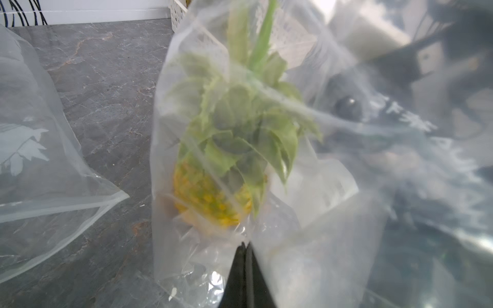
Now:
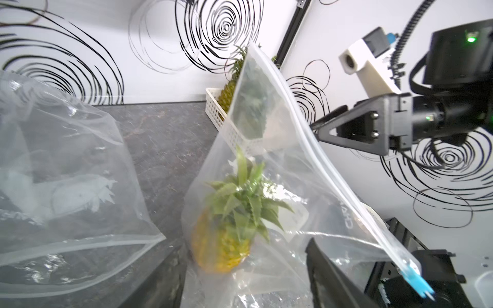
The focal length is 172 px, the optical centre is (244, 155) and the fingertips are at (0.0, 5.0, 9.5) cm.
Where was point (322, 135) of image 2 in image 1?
out of view
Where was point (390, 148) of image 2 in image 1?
out of view
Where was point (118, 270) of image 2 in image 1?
[64, 245]
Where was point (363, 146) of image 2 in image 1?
out of view
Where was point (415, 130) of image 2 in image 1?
out of view
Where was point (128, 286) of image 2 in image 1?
[84, 264]
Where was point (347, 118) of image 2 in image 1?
out of view
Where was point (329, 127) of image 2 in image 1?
out of view
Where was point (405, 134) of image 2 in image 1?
out of view
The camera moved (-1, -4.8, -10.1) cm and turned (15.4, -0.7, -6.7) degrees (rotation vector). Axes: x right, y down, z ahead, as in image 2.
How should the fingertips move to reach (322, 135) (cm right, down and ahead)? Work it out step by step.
In image 1: out of view, so can't triangulate
Estimated depth ≈ 22.0 cm
Right of the camera = (x − centre x) × depth ÷ focal length = (322 − 244) × 22.0 ÷ 172 = 10.0 cm
Down from the camera = (y − centre y) × depth ÷ focal length = (135 − 155) × 22.0 ÷ 172 = -2.6 cm
From the fingertips = (right, down, depth) − fingertips = (10.0, -2.6, 22.0) − (0.0, 5.0, 9.5) = (10.0, -7.6, 12.5) cm
Is that point where the fingertips would close? no
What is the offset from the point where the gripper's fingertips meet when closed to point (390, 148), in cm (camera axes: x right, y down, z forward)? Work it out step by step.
In image 1: out of view, so can't triangulate
Estimated depth ≈ 21.3 cm
Right of the camera = (x − centre x) × depth ÷ focal length = (390 − 244) × 21.3 ÷ 172 = 18.1 cm
Down from the camera = (y − centre y) × depth ÷ focal length = (148 − 155) × 21.3 ÷ 172 = -0.9 cm
From the fingertips = (right, down, depth) − fingertips = (18.1, -0.9, 21.3) − (0.0, 5.0, 9.5) = (18.1, -5.9, 11.8) cm
Is that point where the fingertips would close? no
